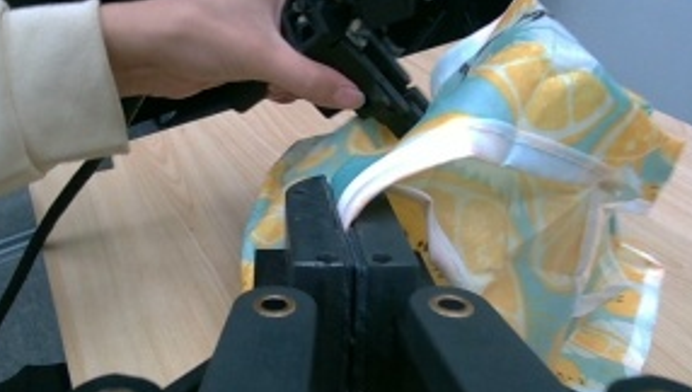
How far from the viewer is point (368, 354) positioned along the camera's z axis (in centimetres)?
8.2

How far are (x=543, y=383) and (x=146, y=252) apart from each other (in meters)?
0.397

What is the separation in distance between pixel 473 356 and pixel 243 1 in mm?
262

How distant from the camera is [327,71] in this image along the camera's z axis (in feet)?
0.993

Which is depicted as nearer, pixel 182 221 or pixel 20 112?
pixel 20 112

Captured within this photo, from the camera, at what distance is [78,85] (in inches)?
9.90

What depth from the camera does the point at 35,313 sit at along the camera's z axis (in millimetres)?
1120

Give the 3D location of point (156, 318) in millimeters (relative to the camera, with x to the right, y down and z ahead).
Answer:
(-135, 87, 361)

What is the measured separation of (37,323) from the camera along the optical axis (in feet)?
3.617

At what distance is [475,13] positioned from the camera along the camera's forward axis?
1.536 m

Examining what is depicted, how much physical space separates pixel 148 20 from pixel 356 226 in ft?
0.714

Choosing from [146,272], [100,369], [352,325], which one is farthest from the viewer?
[146,272]

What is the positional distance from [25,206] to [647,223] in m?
1.505

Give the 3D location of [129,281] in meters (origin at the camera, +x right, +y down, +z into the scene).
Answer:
(-0.165, 0.066, 0.386)

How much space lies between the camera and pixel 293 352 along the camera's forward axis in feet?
0.204

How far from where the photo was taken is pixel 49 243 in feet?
1.360

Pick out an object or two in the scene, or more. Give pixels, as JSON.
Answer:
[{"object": "bag", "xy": [521, 175]}]

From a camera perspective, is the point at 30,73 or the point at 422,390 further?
the point at 30,73
